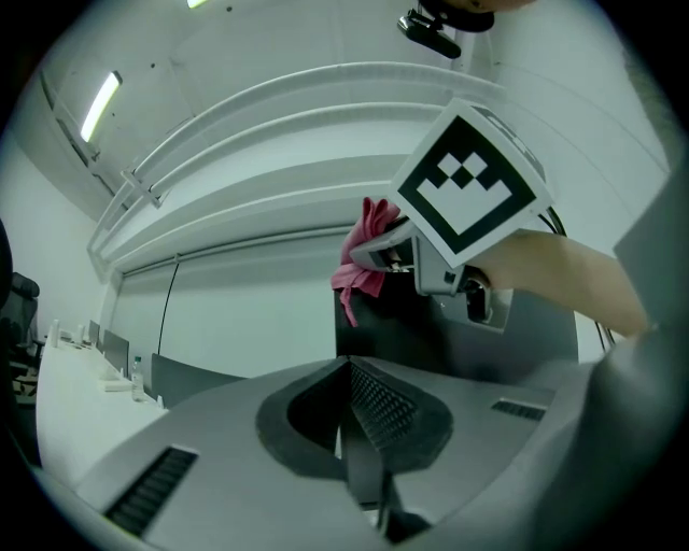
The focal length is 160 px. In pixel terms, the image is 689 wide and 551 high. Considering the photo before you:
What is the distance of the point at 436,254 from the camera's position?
0.09 metres

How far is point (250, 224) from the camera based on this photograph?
0.90m

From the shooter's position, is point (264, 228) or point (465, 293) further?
point (264, 228)

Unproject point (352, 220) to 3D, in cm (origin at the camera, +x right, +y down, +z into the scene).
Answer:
(4.5, -33.1, 92.7)

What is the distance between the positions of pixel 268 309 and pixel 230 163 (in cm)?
113.7

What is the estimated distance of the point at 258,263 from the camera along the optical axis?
0.94 meters

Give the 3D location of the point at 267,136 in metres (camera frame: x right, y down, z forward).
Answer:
(-0.381, -0.689, 0.606)

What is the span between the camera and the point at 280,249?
0.95m

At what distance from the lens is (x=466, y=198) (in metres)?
0.06

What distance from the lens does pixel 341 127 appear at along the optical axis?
0.93 m

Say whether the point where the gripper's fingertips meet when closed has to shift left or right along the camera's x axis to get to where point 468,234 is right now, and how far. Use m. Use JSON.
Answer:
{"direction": "right", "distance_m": 0.056}

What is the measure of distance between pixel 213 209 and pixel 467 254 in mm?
1443

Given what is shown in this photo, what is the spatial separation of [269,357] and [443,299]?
2.744 feet

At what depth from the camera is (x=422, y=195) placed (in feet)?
0.25

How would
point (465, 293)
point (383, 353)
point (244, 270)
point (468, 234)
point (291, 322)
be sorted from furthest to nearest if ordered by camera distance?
point (244, 270) → point (291, 322) → point (383, 353) → point (465, 293) → point (468, 234)

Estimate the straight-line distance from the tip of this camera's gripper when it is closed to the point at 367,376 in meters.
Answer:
0.03

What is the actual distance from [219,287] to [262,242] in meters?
0.42

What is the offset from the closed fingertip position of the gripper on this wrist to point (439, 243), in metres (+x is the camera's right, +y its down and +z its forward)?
(0.046, -0.072, -0.026)

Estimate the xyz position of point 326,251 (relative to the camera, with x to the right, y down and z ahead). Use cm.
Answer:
(-10.3, -14.0, 90.8)

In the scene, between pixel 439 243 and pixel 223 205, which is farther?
pixel 223 205

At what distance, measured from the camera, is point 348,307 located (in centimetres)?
21.1

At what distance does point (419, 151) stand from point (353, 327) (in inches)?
7.55

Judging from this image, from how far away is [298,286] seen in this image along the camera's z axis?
2.765 feet

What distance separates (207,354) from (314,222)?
104.3cm

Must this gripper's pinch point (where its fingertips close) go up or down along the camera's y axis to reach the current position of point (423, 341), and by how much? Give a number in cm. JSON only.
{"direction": "down", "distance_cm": 3.1}

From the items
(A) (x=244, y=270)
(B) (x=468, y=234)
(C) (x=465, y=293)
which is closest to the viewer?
(B) (x=468, y=234)

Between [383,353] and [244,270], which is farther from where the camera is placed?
[244,270]
